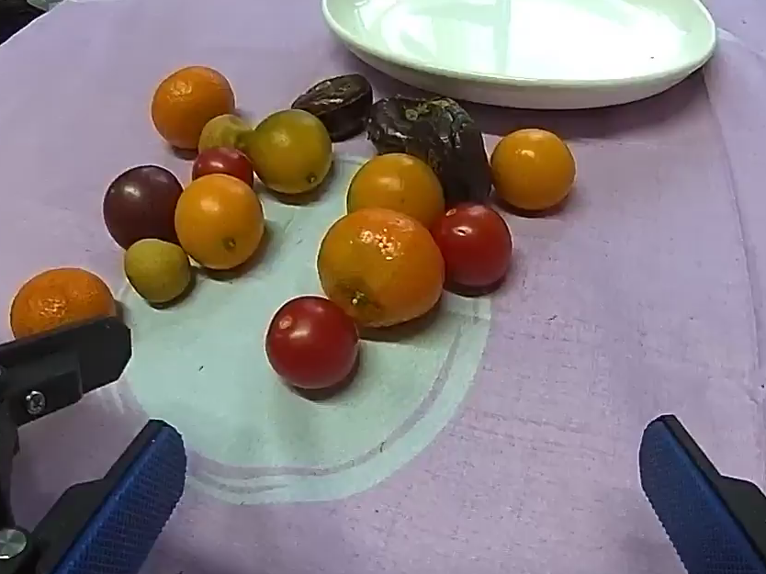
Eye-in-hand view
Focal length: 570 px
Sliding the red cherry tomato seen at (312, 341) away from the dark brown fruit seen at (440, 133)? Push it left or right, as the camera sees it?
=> left
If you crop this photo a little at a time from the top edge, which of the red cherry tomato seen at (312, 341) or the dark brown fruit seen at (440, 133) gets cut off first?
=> the dark brown fruit
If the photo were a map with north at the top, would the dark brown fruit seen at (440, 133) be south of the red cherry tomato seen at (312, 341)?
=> no
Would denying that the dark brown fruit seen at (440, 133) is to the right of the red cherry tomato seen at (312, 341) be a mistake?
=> yes
